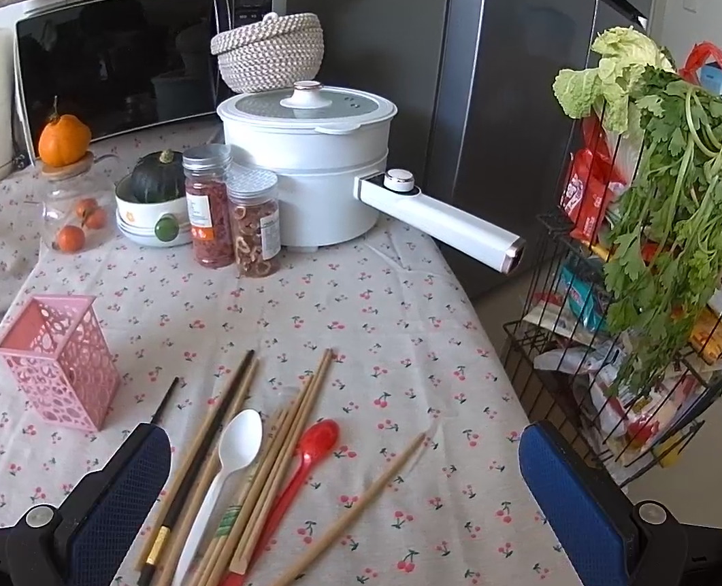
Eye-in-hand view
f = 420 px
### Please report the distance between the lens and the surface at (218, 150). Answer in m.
0.44

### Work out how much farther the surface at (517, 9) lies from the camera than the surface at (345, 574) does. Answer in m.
0.30

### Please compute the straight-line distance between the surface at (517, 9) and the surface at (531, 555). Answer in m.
0.73

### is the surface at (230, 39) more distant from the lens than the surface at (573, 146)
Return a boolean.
false

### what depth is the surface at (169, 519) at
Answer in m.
0.25

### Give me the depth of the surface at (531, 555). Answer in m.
0.24

